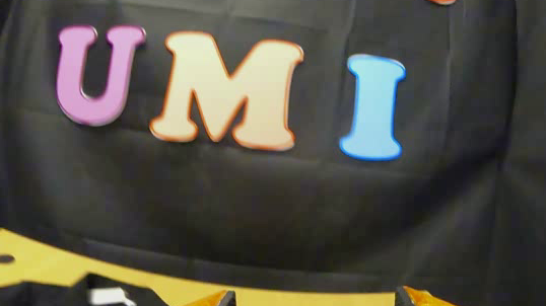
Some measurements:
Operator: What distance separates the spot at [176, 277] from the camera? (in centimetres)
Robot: It's about 83.5 cm away.
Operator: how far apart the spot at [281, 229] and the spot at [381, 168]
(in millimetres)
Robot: approx 311 mm
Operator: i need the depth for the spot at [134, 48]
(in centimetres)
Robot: Roughly 79.2 cm.
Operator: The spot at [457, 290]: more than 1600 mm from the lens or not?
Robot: nope
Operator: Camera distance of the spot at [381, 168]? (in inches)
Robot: Around 32.4 in.
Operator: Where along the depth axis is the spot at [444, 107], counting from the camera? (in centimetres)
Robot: It's 81.8 cm away.
